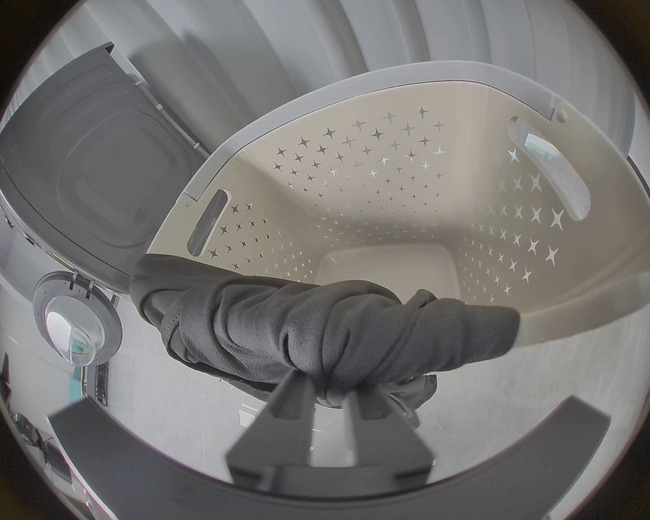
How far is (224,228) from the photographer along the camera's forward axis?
0.23 meters

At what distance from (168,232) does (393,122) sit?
30.3cm

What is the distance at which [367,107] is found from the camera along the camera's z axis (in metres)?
0.17

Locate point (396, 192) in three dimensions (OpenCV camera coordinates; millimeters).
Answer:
(119, -112, 271)

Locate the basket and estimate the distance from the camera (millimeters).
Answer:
(406,170), 230 millimeters

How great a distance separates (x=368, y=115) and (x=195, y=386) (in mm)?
864

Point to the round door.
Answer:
(74, 328)

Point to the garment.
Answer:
(304, 332)

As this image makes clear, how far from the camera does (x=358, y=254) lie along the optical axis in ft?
1.43

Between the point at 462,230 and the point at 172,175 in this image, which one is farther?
the point at 172,175

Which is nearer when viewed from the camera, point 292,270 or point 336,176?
point 336,176

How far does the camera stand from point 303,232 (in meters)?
0.38

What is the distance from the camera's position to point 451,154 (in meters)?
0.18

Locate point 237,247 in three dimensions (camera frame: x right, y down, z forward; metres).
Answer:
(-0.136, -0.017, 0.255)

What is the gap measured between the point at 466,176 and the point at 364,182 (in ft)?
0.51

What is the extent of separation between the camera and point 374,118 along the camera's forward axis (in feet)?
0.58

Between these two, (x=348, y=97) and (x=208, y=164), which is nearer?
(x=348, y=97)

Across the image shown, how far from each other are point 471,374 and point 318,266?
0.42 meters

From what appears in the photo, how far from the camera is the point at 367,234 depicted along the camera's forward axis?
15.23 inches

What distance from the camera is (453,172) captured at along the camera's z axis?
0.667 ft
